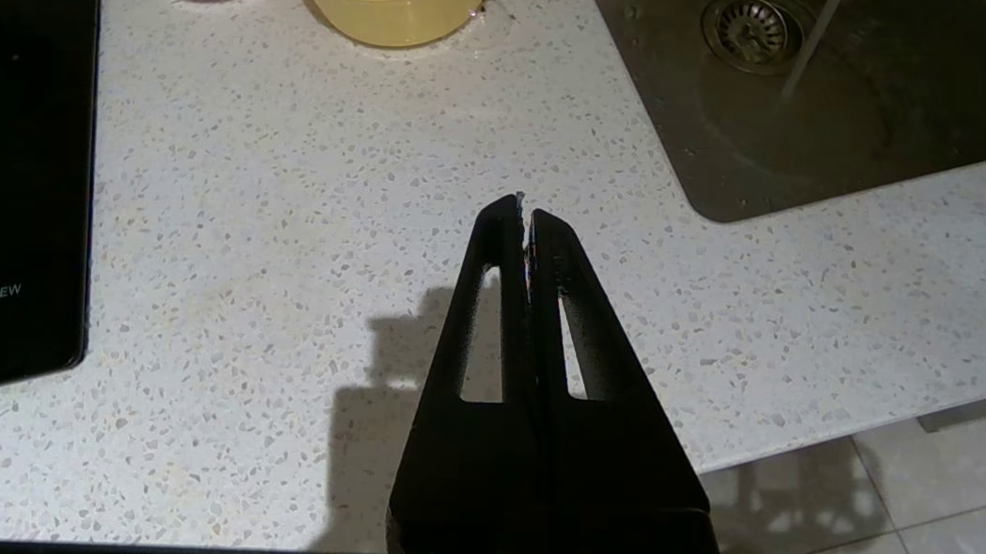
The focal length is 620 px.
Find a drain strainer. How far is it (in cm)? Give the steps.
Location: (756, 20)
Endpoints: (709, 6), (799, 50)
Size in pixels = √((799 − 709)² + (50 − 6)²) = 100 px
True size ≈ 10.5 cm
Distance from the camera = focal length × true size / size in pixels = 620 × 10.5 / 100 = 65.1 cm
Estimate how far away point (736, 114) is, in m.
0.604
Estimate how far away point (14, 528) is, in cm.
25.4
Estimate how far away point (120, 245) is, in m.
0.308
